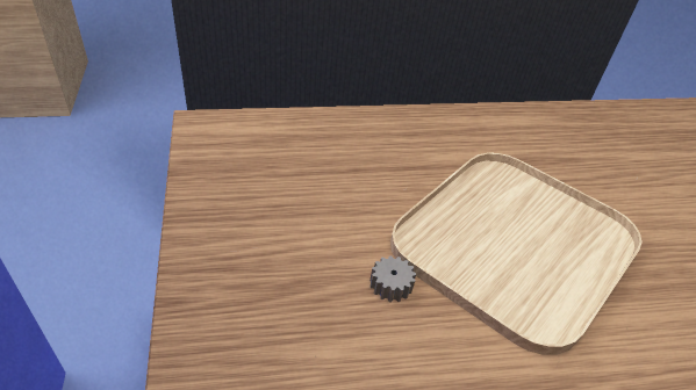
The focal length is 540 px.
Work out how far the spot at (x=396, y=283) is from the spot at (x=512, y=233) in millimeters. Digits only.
155
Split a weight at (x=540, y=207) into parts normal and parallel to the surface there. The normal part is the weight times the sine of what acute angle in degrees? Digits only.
90
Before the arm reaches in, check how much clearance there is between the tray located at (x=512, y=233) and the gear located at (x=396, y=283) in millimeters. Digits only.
5
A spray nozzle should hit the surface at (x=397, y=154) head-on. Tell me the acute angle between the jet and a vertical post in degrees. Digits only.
0
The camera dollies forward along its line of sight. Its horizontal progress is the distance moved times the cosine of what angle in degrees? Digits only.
43
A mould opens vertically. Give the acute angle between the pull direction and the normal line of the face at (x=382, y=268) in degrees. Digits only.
2
